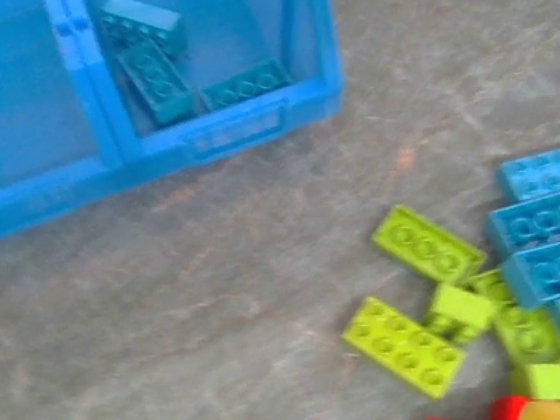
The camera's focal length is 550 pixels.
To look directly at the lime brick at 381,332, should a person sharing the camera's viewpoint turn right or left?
right
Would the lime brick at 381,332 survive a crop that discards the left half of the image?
yes
